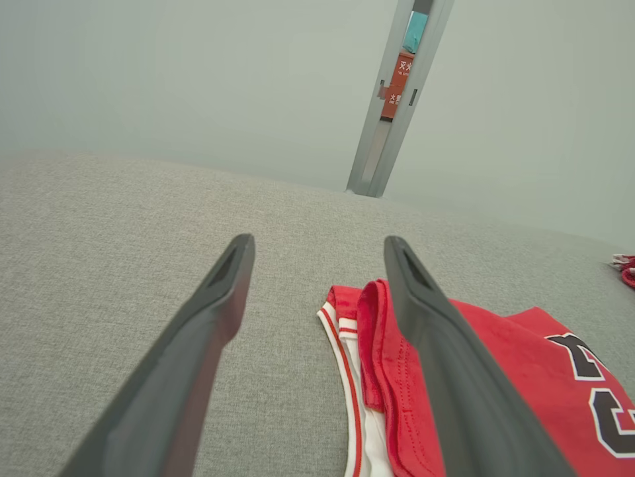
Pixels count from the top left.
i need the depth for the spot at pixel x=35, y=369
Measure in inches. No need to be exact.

7

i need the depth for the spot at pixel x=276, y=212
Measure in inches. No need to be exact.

15

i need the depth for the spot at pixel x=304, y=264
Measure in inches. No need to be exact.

12

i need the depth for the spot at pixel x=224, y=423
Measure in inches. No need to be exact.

7

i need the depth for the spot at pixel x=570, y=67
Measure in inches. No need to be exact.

26

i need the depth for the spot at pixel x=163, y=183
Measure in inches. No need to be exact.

15

